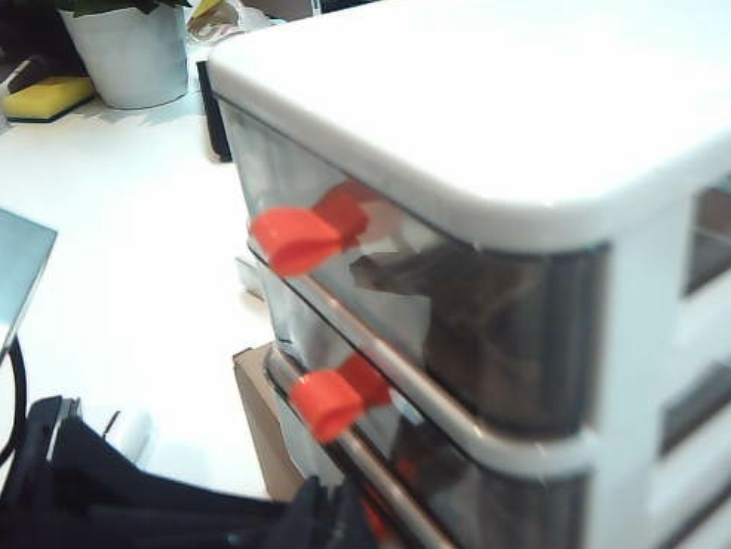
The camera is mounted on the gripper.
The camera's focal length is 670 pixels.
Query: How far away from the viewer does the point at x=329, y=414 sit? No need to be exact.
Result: 7 in.
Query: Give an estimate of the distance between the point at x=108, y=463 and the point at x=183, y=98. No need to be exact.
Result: 33 in.
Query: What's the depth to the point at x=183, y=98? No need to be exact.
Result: 38 in.
